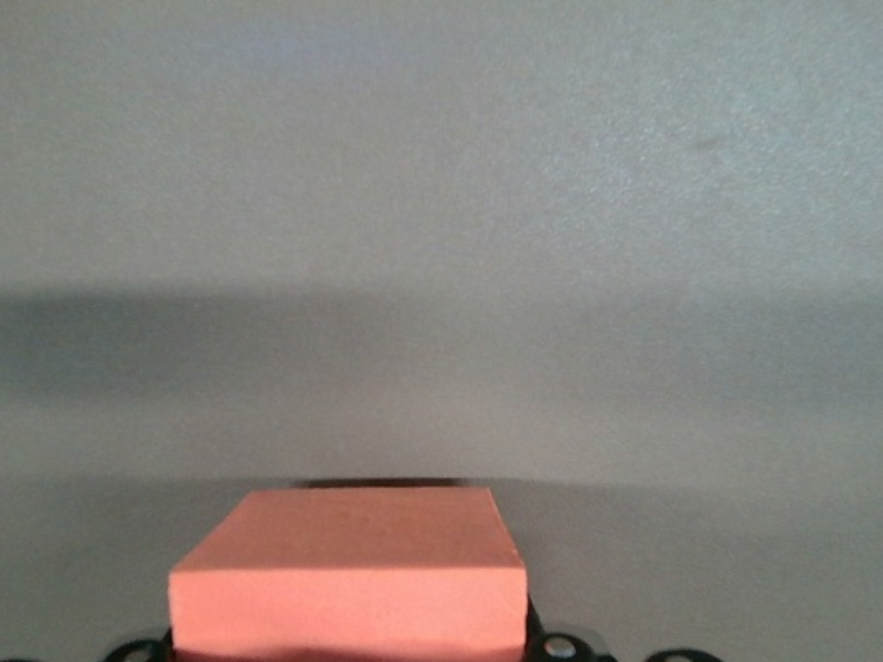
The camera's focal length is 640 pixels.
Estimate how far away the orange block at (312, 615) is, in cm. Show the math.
True size ≈ 6.0 cm
Opposite edges: (171, 615), (525, 615)
Size in pixels = 525 - 171 = 354 px
Depth = focal length × true size / size in pixels = 640 × 6.0 / 354 = 10.8 cm
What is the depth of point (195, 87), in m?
0.166
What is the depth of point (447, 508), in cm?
14.6
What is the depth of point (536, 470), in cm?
17.8
